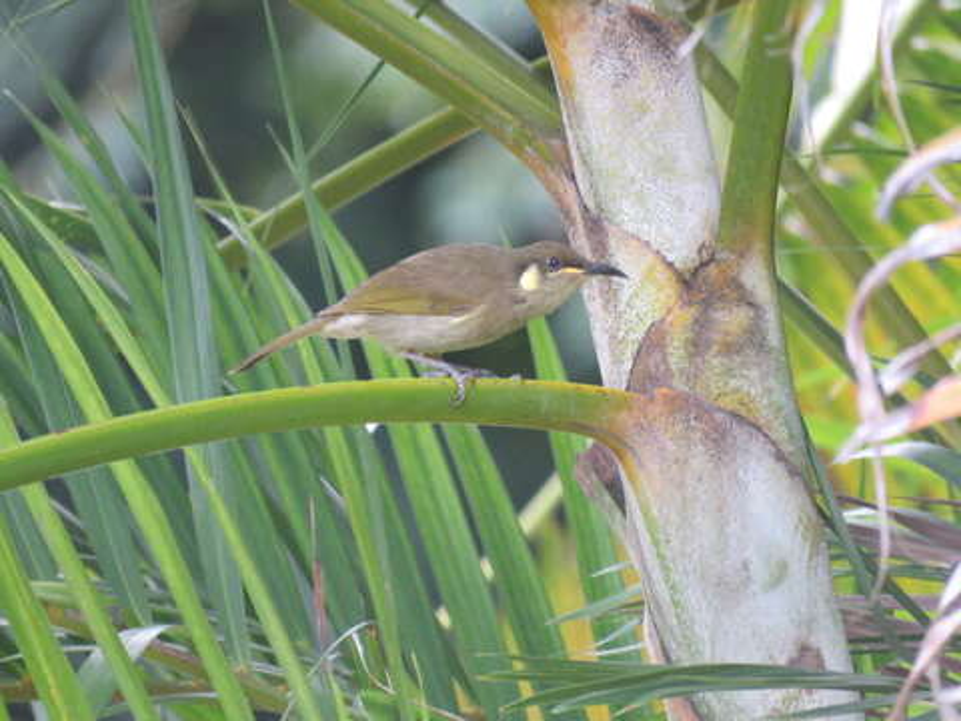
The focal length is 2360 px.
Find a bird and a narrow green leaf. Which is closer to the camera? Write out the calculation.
Bird: at (451, 301), depth ≈ 97.0 cm
Narrow green leaf: at (575, 495), depth ≈ 84.6 cm
Comparison: 84.6 < 97.0
Closer to the camera: narrow green leaf
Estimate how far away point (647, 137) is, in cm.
72.0
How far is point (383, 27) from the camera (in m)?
0.746
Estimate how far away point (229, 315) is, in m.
0.805
